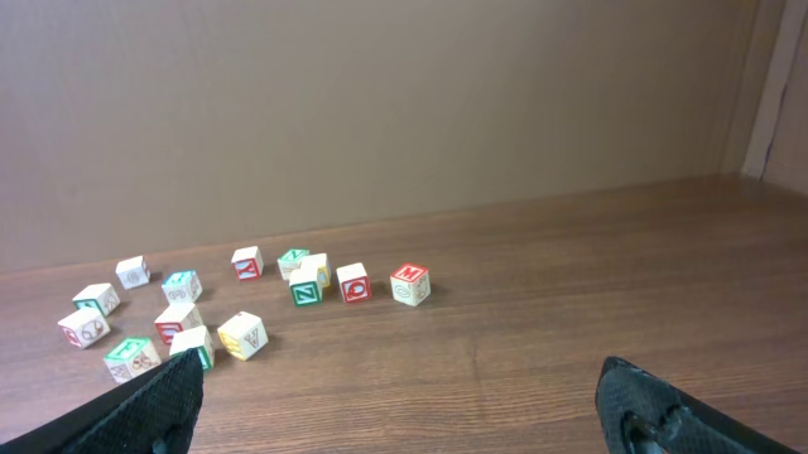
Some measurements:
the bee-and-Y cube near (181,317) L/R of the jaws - Left.
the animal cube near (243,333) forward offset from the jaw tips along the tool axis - 232 millimetres.
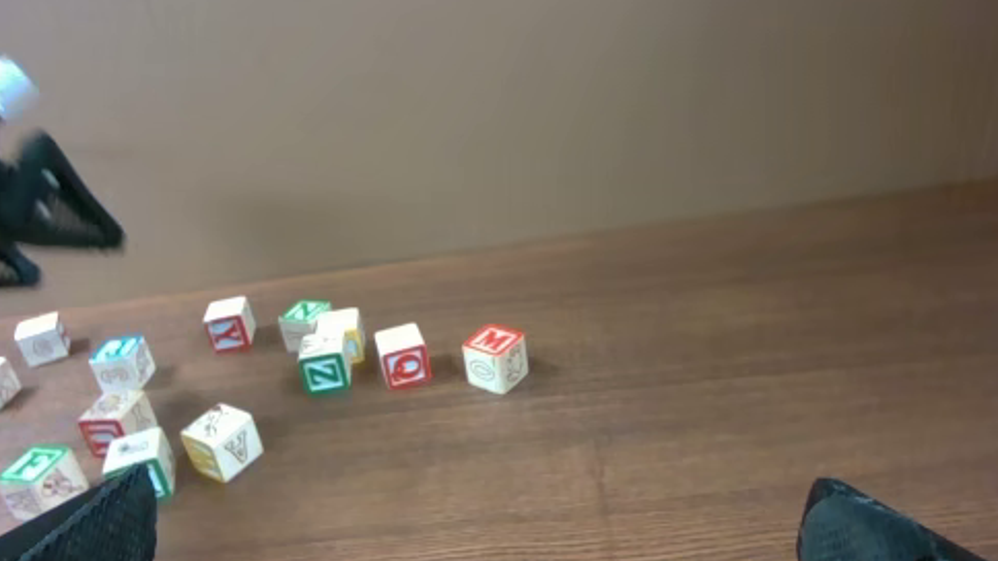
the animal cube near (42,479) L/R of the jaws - Left.
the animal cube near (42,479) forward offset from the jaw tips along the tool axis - 211 millimetres.
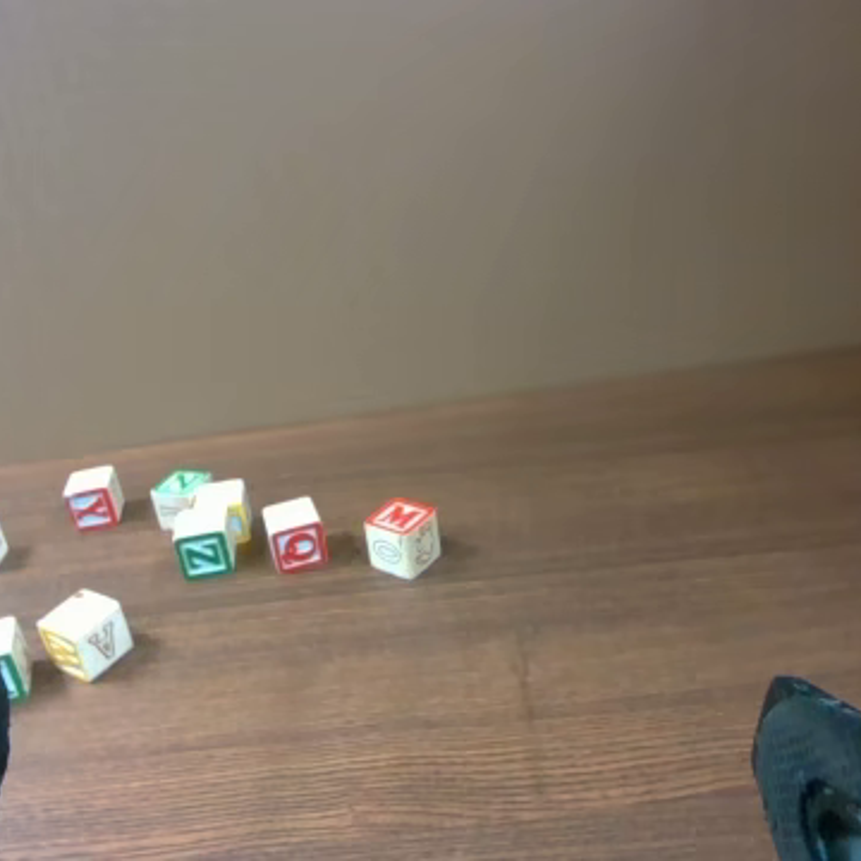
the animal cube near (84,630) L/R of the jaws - Left.
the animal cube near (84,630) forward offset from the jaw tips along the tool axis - 232 millimetres.
